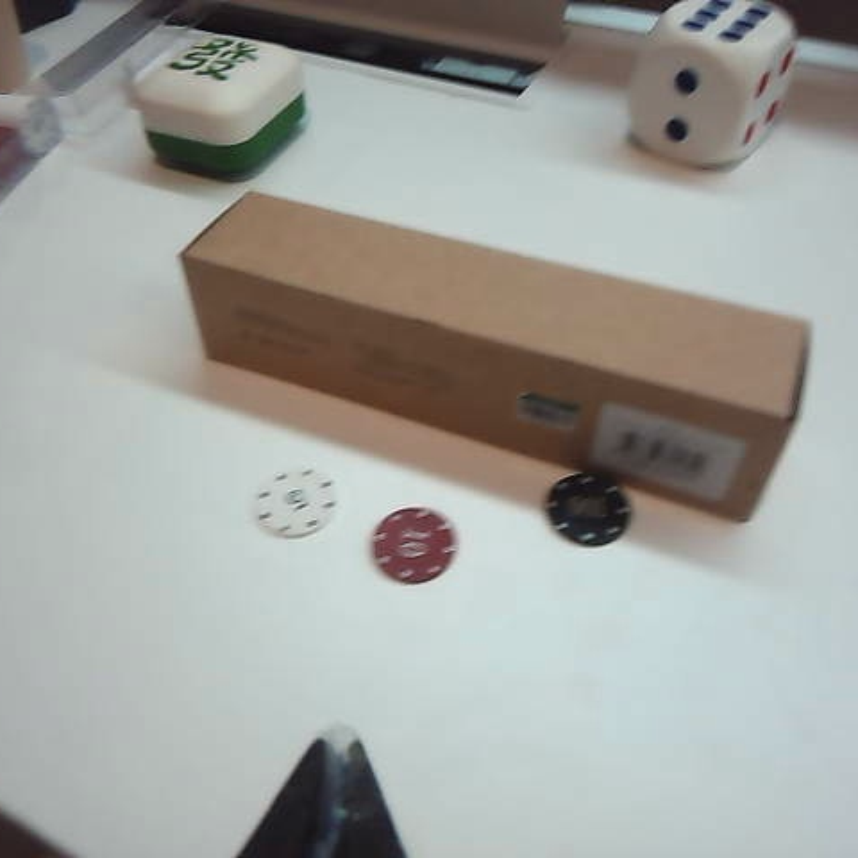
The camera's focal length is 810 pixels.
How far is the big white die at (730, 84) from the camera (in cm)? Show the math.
Actual span ≈ 10.1 cm
Endpoints: (640, 56), (782, 100)
Apparent span = √((782 − 640)² + (100 − 56)²) = 149 px
Depth = focal length × actual span / apparent span = 810 × 10.1 / 149 = 54.9 cm
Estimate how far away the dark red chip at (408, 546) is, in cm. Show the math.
Actual span ≈ 3.8 cm
Endpoints: (372, 546), (456, 546)
Apparent span = 456 − 372 = 84 px
Depth = focal length × actual span / apparent span = 810 × 3.8 / 84 = 36.6 cm
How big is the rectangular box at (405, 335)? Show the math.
Actual span ≈ 28.5 cm
Endpoints: (190, 285), (792, 425)
Apparent span = √((792 − 190)² + (425 − 285)²) = 618 px
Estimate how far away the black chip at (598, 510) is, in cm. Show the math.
Actual span ≈ 3.7 cm
Endpoints: (547, 510), (630, 510)
Apparent span = 630 − 547 = 83 px
Depth = focal length × actual span / apparent span = 810 × 3.7 / 83 = 36.1 cm
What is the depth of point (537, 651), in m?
0.331
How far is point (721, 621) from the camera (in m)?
0.338
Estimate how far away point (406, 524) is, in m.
0.370
